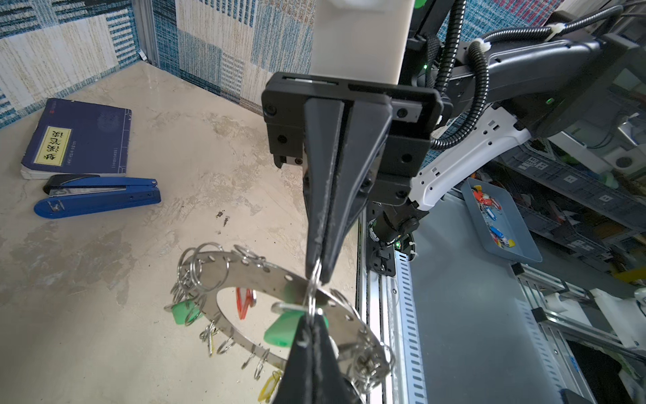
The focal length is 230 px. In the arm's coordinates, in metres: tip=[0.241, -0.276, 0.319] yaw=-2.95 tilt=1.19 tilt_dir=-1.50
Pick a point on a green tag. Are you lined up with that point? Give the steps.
Green tag: at (281, 341)
Where the gripper would land, going straight down: (308, 325)
Offset right in the image ≈ -0.003 m
Offset up in the image ≈ 0.000 m
Image right, in the arm's axes = (cos(yaw), sin(yaw)) = (cos(-2.95), sin(-2.95)) = (-0.982, -0.190)
Image up, in the arm's axes = (-sin(yaw), cos(yaw)) = (0.190, -0.982)
Move = offset right × image right + offset up × image up = -0.003 × (-0.982, -0.190) + 0.000 × (0.190, -0.982) = (0.003, 0.001) m
New position = tip + move = (0.241, -0.276) + (0.003, 0.001) = (0.244, -0.275) m
Length of the move = √(0.003² + 0.001²) = 0.003 m
Lined up (within 0.02 m)? 0.003 < 0.02, so yes
